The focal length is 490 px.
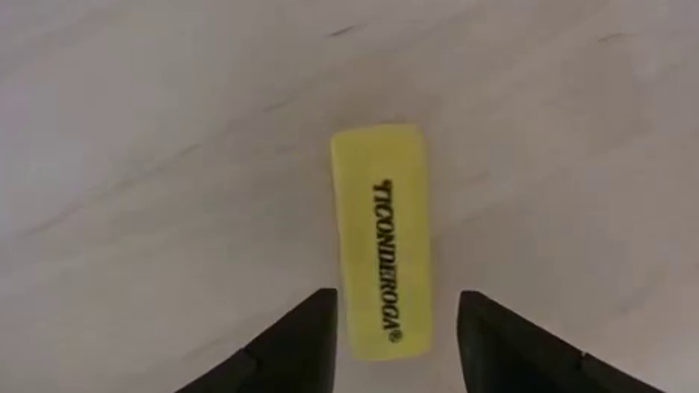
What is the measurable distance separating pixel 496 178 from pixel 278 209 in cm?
5.9

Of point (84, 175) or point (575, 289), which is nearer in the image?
point (84, 175)

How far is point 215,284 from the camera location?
0.128 m

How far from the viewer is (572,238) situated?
138mm

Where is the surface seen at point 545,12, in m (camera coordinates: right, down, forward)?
(0.049, -0.046, 0.123)

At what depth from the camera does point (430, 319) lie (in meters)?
0.128

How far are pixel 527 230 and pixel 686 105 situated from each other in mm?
55

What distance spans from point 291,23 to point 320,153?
3.1cm

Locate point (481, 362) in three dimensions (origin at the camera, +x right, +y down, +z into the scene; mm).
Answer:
(25, 31, 88)

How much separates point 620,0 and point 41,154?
0.484 ft

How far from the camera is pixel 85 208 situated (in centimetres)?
11.9

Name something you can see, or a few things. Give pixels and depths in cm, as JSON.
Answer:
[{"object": "yellow eraser printed TICONDEROGA", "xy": [381, 236], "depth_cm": 12.2}]

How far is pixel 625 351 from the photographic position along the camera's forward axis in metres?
0.149

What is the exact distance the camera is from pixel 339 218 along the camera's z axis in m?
0.121

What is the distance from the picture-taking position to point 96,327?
0.127 meters

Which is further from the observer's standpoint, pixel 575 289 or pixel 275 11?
pixel 575 289

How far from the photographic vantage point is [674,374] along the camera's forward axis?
15.4 cm

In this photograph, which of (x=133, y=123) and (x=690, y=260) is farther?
(x=690, y=260)
